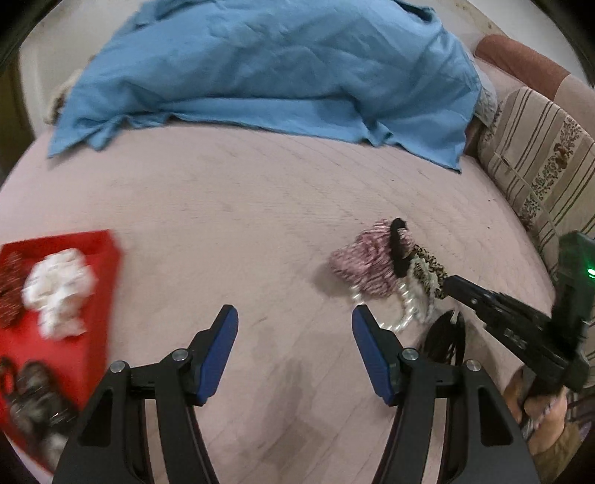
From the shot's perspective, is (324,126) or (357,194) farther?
(324,126)

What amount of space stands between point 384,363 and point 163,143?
40.1cm

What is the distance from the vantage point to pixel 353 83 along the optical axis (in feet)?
1.089

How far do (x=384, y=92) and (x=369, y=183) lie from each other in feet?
0.762

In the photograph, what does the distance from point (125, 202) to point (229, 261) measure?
6.49 inches

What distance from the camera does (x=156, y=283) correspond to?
0.576ft

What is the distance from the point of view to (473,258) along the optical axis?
0.847 ft

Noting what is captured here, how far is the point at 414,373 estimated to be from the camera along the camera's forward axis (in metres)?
0.061

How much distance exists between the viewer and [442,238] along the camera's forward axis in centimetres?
26.9

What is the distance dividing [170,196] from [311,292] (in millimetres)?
194

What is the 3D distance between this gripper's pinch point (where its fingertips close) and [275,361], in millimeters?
60

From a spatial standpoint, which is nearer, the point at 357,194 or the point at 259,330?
the point at 259,330

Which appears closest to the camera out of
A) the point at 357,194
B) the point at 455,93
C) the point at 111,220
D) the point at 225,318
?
the point at 225,318

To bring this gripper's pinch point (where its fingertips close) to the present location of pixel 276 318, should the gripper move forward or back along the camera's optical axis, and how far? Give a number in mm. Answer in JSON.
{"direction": "forward", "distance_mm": 49}

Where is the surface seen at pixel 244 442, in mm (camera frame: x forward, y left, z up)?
(116, 36, -137)

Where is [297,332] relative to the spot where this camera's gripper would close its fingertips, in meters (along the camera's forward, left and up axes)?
(0.045, -0.002, -0.032)

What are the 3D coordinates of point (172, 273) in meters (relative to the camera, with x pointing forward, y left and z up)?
(0.184, 0.111, -0.022)

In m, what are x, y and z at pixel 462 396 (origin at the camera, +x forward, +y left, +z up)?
(0.048, -0.055, -0.048)

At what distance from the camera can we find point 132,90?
10.83 inches

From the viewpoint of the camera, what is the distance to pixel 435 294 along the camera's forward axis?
0.683ft

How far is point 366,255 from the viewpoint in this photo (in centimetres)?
18.2

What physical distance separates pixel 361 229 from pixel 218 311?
0.174 m

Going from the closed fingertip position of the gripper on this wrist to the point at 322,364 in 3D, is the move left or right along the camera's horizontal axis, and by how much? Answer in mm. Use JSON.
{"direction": "right", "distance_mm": 21}

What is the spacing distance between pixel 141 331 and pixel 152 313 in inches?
0.75

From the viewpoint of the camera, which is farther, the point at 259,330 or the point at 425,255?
the point at 425,255

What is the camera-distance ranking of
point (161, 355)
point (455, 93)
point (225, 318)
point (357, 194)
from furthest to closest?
point (455, 93)
point (357, 194)
point (161, 355)
point (225, 318)

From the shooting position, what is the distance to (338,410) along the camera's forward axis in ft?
0.464
